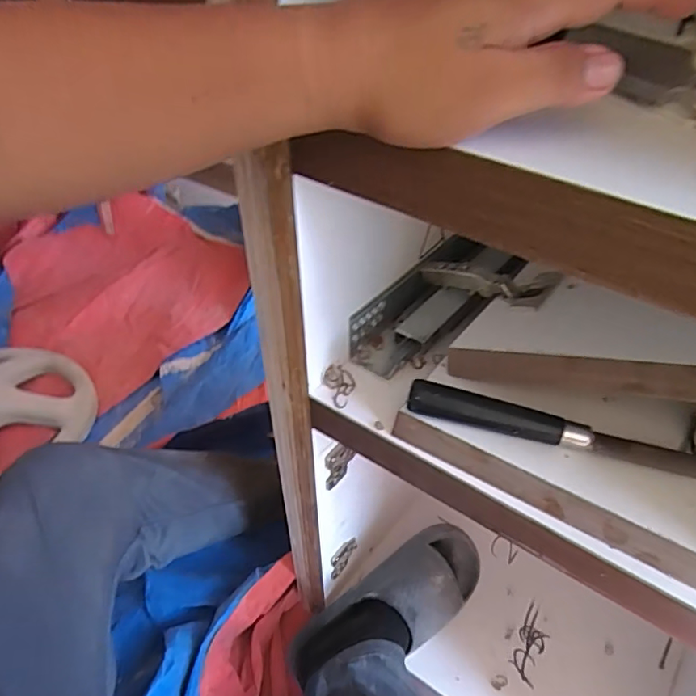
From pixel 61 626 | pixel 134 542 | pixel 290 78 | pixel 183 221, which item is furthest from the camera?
pixel 183 221

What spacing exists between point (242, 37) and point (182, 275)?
3.996 feet

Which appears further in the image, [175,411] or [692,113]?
[175,411]

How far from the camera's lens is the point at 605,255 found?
23.5cm

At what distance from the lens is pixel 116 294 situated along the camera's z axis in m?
1.380

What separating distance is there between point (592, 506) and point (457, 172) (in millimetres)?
224

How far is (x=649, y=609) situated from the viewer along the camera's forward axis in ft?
1.052

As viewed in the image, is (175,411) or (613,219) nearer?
(613,219)

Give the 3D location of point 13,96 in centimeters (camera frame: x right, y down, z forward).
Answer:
(-13.9, -10.2, 25.3)

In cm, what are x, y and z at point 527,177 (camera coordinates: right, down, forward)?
(7.7, -7.0, 24.1)

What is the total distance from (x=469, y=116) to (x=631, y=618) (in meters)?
0.726

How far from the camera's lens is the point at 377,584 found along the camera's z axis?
639 mm

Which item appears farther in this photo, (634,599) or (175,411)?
(175,411)

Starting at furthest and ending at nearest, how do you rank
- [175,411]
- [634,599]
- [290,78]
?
1. [175,411]
2. [634,599]
3. [290,78]

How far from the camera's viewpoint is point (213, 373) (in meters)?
1.138

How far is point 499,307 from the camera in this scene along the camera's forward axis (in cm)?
45.5

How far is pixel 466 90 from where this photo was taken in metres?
0.229

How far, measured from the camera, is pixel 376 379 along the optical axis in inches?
17.74

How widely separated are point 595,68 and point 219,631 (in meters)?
0.696

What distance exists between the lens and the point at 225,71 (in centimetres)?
24.9

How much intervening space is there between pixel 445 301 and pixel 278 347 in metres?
0.156

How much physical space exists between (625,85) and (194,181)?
168.8cm

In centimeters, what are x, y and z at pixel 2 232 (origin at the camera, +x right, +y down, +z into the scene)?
(-90.3, -28.8, 154.1)
